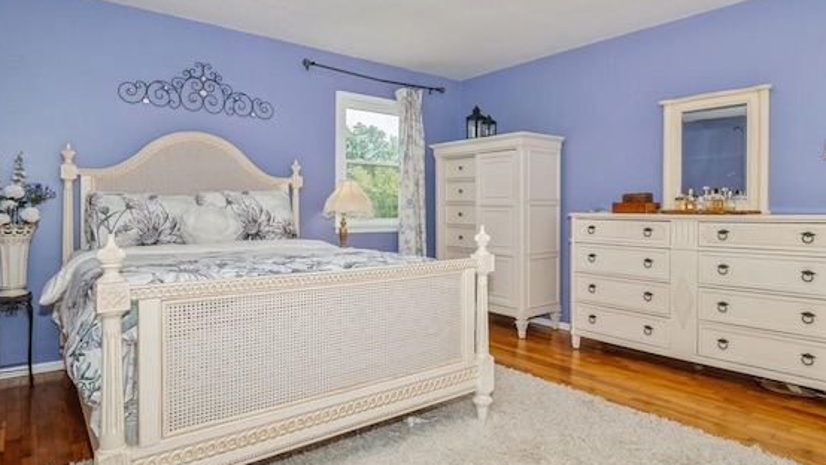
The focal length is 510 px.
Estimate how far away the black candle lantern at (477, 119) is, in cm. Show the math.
Edges: (475, 105), (475, 138)
True size: about 30.8 cm
Apparent size = 138 - 105 = 33 px
Distance = focal length * true size / apparent size = 510 * 30.8 / 33 = 476.0 cm
